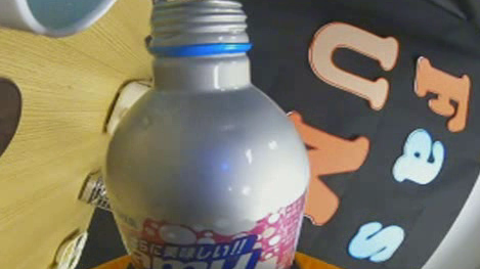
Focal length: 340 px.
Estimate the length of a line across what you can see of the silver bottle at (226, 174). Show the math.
Actual size ≈ 6.2 cm
Opposite edges: (106, 153), (305, 189)
Size in the image = √((305 − 106)² + (189 − 153)²) = 202 px
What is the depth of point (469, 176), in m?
0.822
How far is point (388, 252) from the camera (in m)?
0.890
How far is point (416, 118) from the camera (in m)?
0.803
